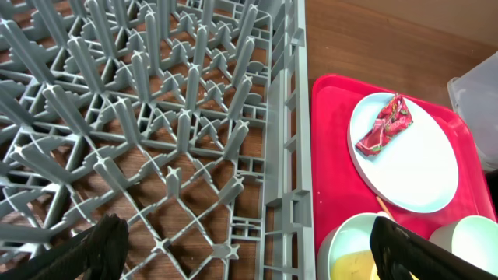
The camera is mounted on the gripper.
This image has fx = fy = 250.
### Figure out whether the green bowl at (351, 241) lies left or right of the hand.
Right.

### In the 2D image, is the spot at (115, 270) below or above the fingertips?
Below.

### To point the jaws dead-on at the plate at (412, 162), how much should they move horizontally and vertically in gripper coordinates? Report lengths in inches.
Right by 9.7 inches, down by 4.9 inches.

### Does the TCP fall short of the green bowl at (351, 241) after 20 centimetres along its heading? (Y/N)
N.

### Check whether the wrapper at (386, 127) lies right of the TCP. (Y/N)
Y.

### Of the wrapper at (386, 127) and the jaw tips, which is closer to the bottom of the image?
The jaw tips.

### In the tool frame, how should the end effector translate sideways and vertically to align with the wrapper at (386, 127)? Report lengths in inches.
Right by 8.0 inches, down by 2.9 inches.

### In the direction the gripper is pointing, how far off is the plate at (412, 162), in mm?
~256 millimetres.

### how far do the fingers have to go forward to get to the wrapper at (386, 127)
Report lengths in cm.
~27.4 centimetres.

